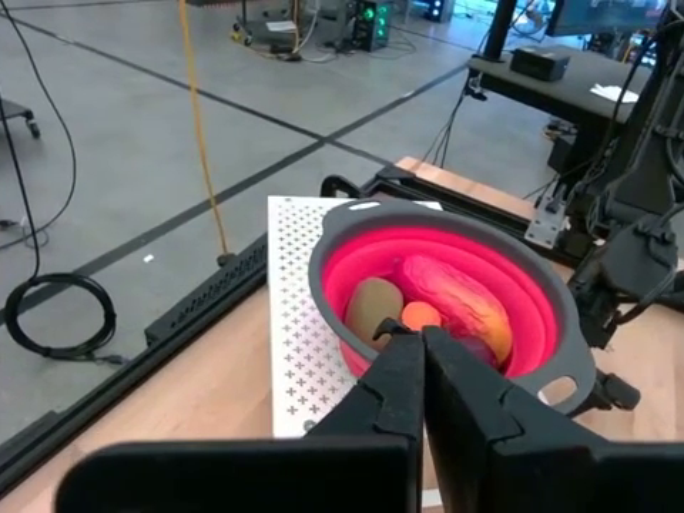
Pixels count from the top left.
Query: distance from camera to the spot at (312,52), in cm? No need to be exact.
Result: 456cm
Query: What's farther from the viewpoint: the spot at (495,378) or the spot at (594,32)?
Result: The spot at (594,32)
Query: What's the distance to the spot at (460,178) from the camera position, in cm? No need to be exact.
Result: 96cm
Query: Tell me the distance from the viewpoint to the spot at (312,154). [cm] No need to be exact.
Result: 285cm
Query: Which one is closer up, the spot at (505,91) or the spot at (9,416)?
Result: The spot at (505,91)
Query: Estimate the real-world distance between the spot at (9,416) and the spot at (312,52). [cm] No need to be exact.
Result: 410cm
